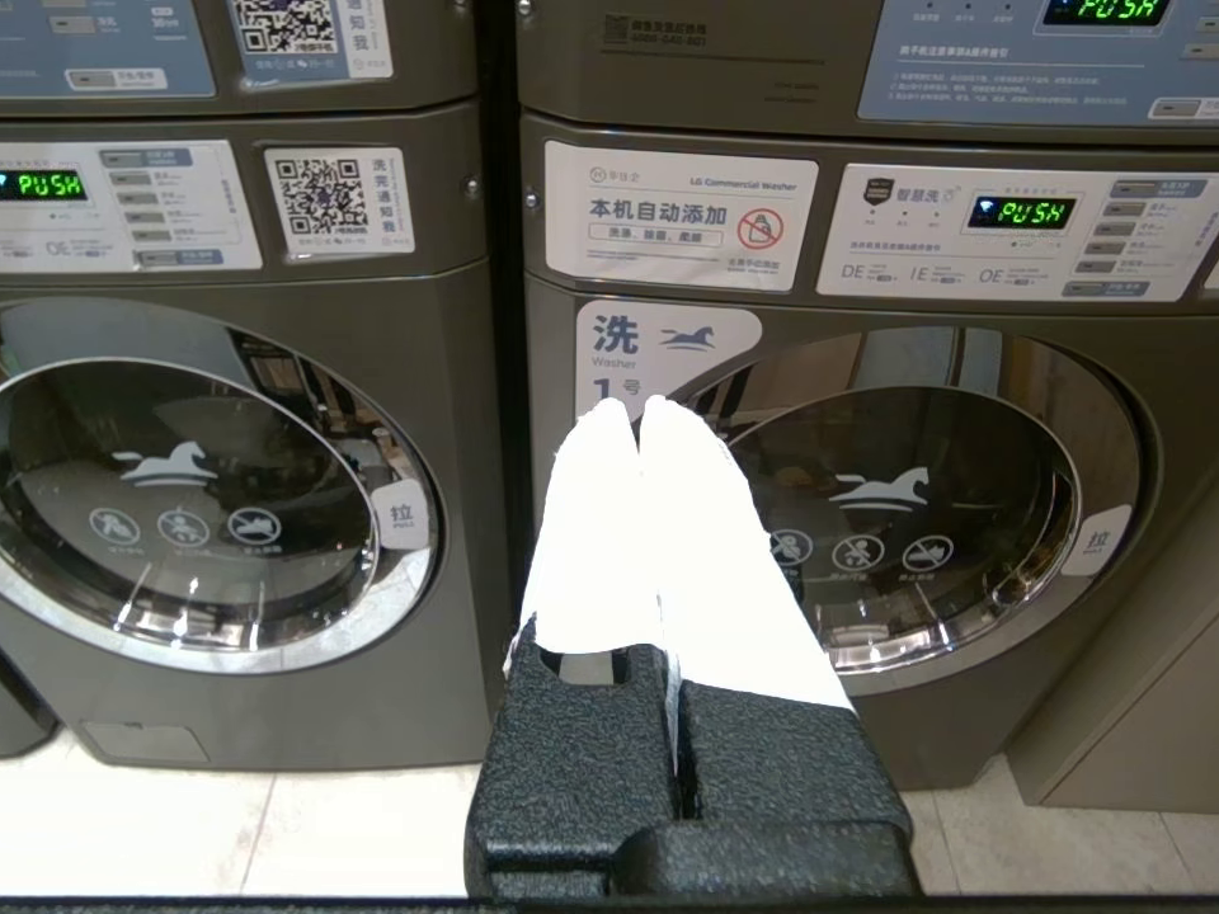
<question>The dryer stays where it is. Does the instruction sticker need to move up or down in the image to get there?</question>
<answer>Down.</answer>
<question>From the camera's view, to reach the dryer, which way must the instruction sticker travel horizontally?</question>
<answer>Left.</answer>
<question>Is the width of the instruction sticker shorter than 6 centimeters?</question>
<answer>No.</answer>
